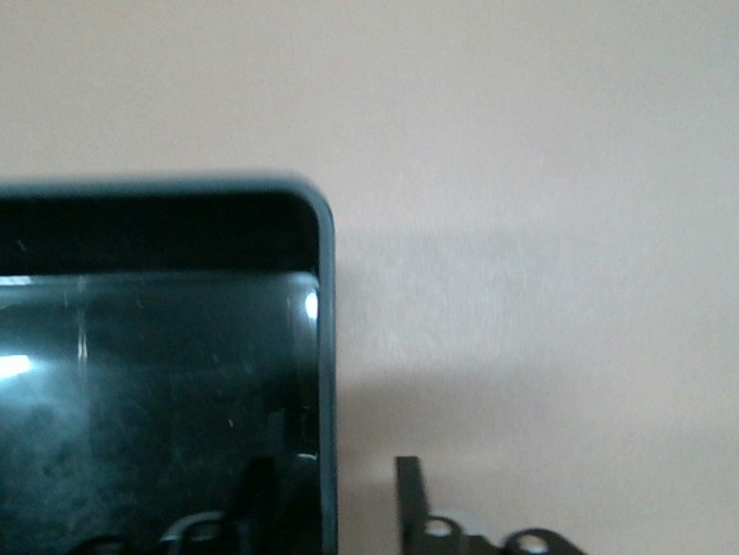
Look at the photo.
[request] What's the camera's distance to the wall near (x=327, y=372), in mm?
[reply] 128 mm
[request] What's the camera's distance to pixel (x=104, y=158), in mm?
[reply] 243 mm
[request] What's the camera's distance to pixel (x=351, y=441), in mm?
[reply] 225 mm
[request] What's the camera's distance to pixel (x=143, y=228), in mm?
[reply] 151 mm
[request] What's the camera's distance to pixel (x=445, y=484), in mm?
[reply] 221 mm
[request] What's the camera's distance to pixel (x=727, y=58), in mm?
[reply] 243 mm
